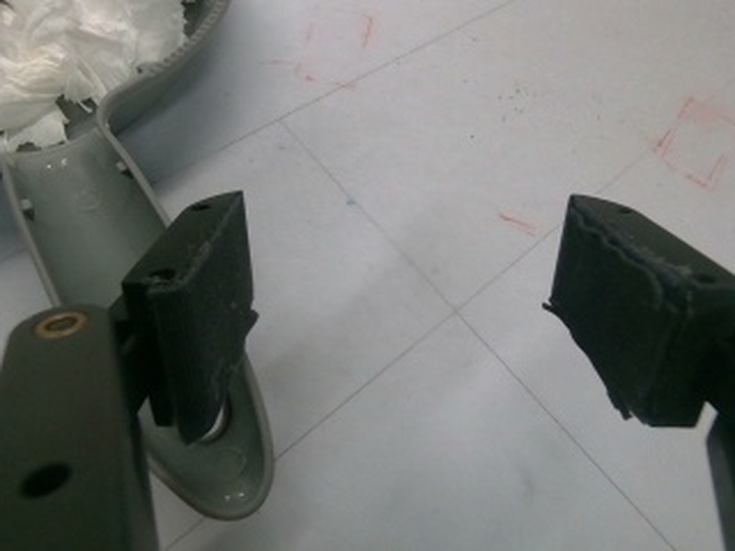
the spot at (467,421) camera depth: 5.4 in.
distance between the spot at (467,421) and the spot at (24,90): 6.3 in.
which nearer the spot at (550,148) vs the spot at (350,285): The spot at (350,285).
